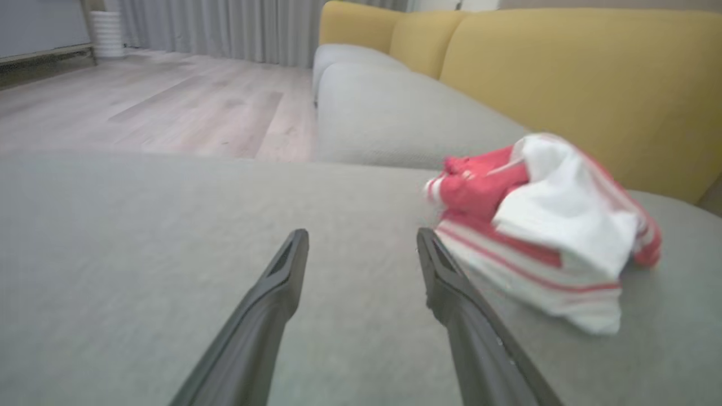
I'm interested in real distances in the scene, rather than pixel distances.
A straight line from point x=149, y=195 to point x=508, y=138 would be 64.2 centimetres long.
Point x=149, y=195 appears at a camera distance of 22.0 centimetres.
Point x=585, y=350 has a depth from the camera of 15.1 centimetres.
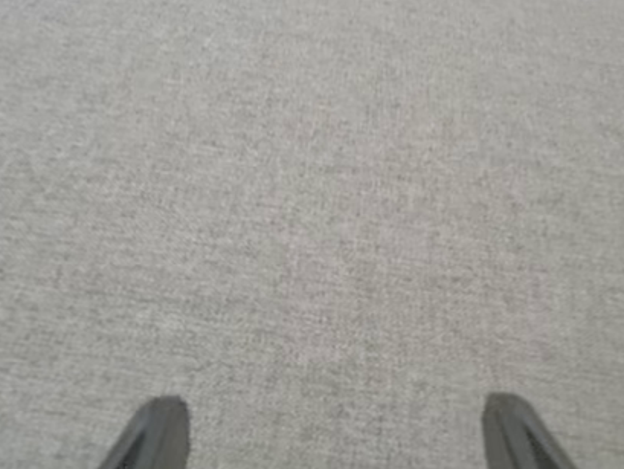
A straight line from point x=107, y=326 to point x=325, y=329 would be 4.3 centimetres long.
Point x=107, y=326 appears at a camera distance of 14.6 centimetres.
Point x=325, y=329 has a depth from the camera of 15.0 centimetres.
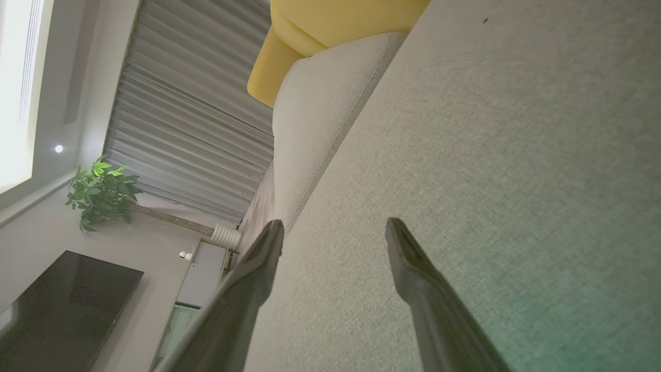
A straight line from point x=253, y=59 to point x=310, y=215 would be 339.1 centimetres long.
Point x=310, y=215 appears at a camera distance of 36.0 centimetres.
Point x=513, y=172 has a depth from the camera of 13.1 centimetres.
